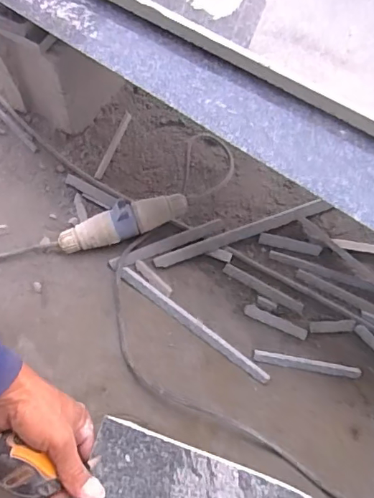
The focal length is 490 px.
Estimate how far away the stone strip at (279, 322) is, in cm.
71.1
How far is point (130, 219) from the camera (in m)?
0.726
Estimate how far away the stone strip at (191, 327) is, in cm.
70.9
